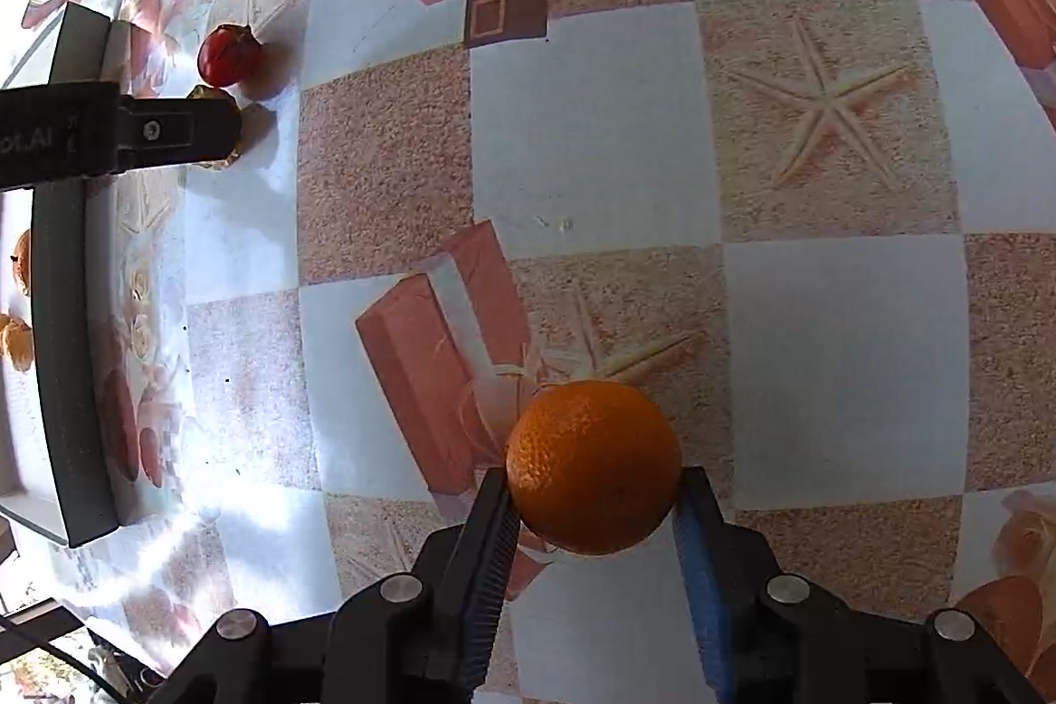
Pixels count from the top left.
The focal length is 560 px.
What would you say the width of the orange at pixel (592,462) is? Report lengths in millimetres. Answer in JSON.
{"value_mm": 35}

